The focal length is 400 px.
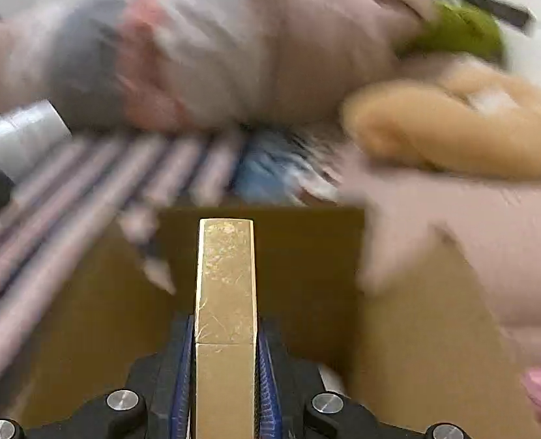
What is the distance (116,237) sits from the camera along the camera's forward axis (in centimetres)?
21.3

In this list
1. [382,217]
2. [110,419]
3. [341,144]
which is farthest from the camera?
[341,144]

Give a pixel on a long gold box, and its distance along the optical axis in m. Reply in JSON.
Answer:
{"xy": [225, 333], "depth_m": 0.112}

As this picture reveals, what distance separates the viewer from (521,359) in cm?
27.5

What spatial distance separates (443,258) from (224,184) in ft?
1.307

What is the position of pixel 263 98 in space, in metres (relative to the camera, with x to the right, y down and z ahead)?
(-0.009, -0.198, 0.634)

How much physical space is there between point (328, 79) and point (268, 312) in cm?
45.2

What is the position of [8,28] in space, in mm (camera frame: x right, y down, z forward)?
(-495, -379, 592)

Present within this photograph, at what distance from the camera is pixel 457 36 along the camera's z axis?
2.255 ft

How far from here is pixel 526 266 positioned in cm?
29.3

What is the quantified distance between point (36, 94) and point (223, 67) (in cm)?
34.9

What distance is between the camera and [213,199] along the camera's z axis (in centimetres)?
53.6

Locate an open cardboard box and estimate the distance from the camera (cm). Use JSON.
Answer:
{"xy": [414, 320], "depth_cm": 20.0}

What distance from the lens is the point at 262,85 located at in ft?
2.003

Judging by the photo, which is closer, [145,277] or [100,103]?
[145,277]

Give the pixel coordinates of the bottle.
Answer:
(10, 135)

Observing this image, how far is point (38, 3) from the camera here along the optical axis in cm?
272.2

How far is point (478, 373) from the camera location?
149mm

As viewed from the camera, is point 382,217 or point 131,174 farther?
point 131,174

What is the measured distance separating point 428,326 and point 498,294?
5.95 inches
